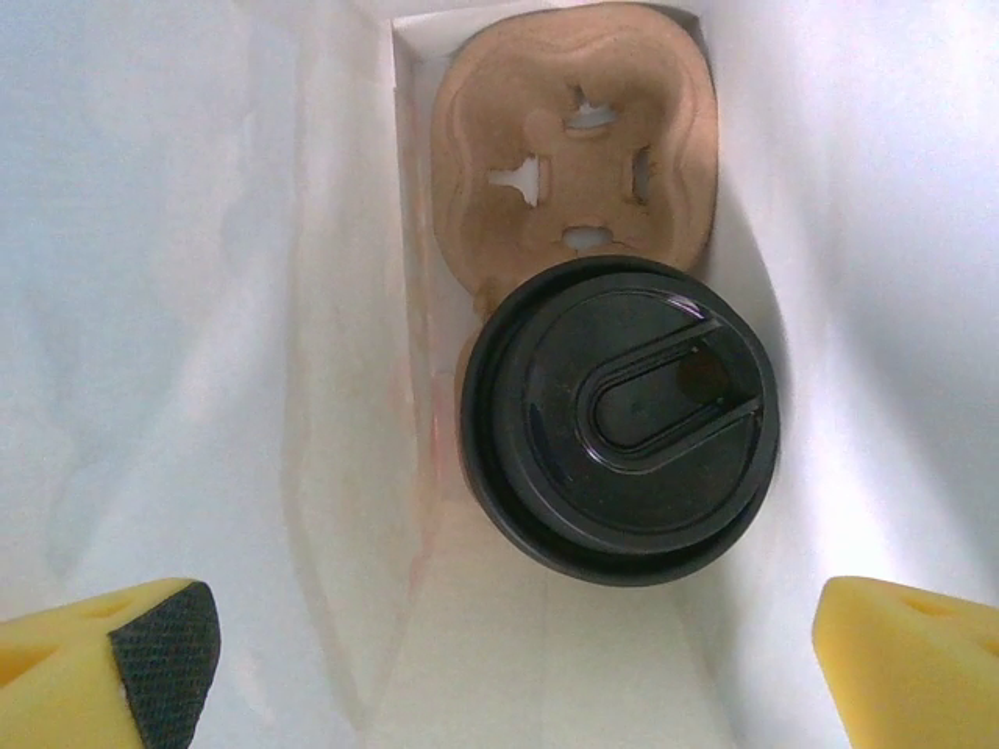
### Sweeping your gaze down the frame from its upper edge, which would you notice first, the takeout coffee seen at column 617, row 412 or the pulp carrier seen at column 570, row 127?
A: the pulp carrier
B: the takeout coffee
A

### Does the takeout coffee seen at column 617, row 412 fail to be nearer the lens than the pulp carrier seen at column 570, row 127?
A: no
B: yes
A

